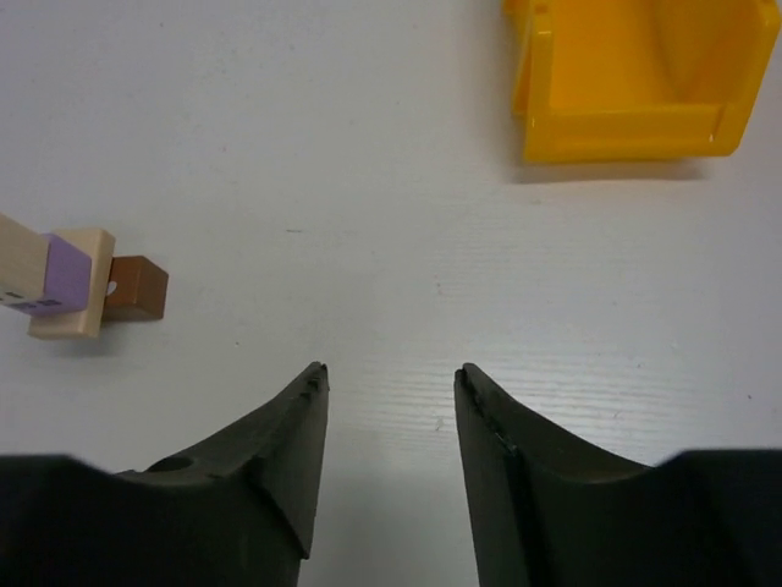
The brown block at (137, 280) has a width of three centimetres.
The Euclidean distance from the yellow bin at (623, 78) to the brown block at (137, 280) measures thirty-three centimetres.
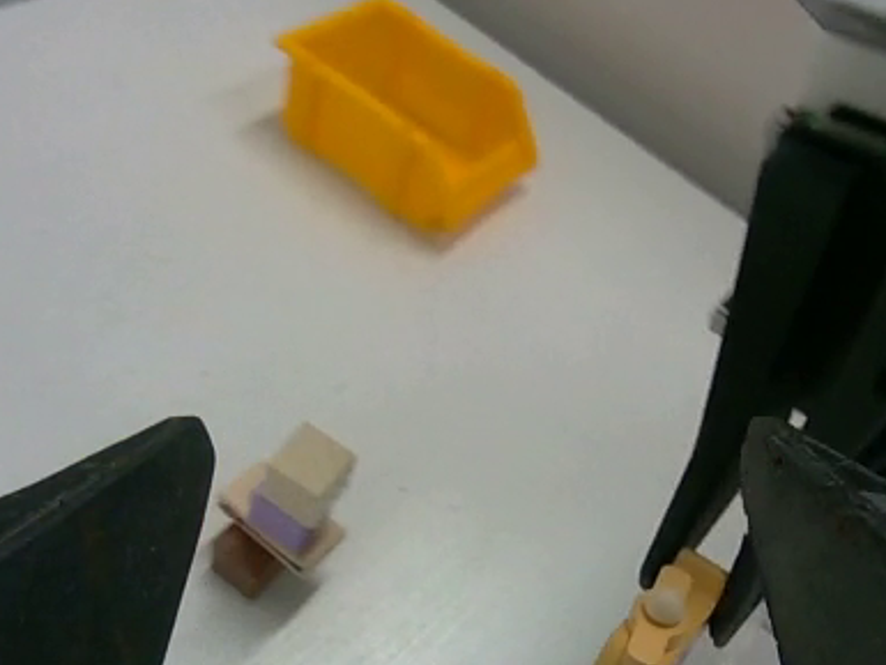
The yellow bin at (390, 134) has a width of thirteen centimetres.
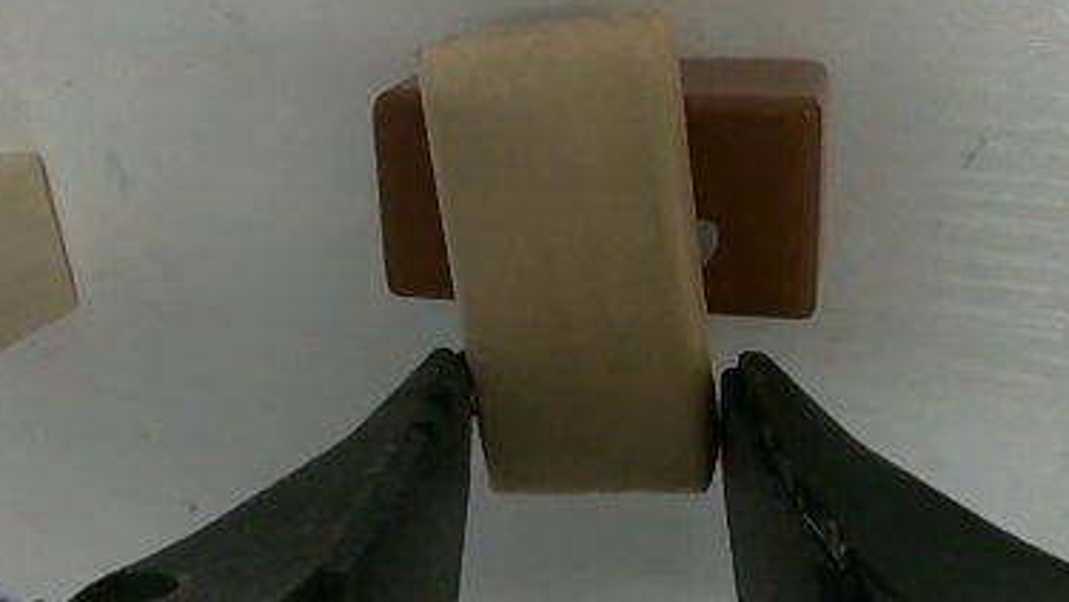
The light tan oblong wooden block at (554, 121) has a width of three centimetres.
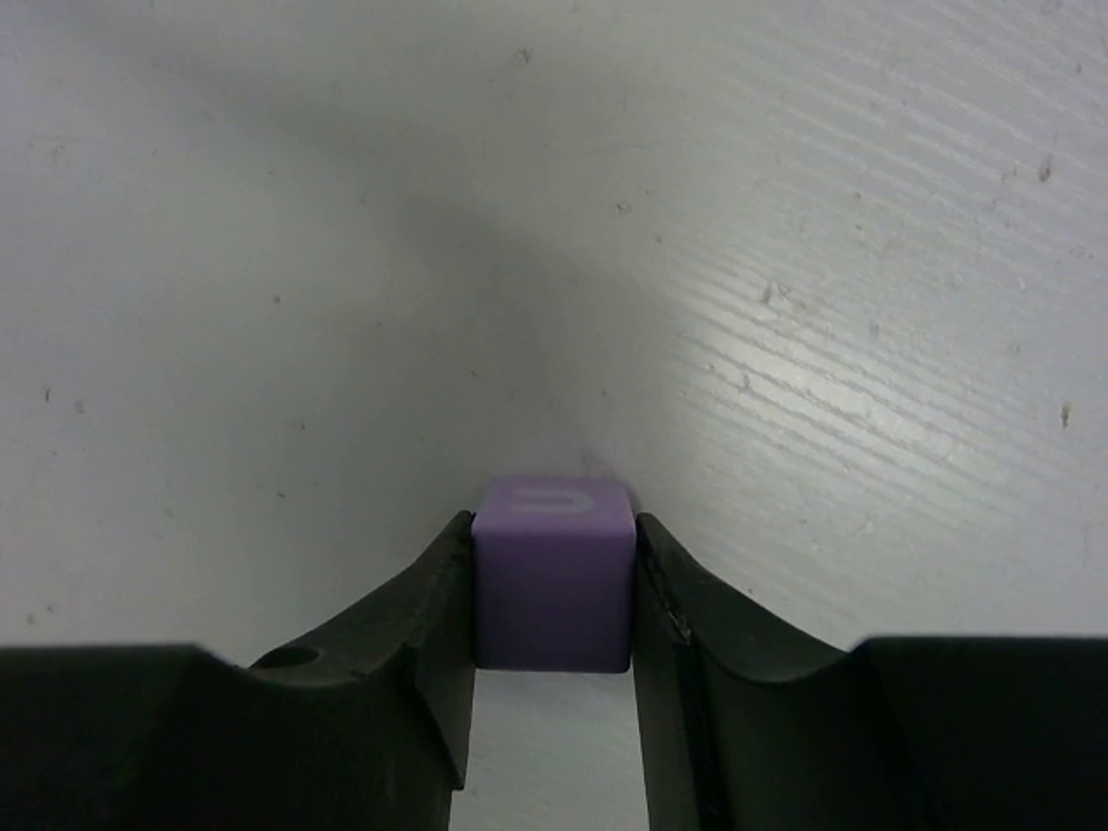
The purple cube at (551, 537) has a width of three centimetres.
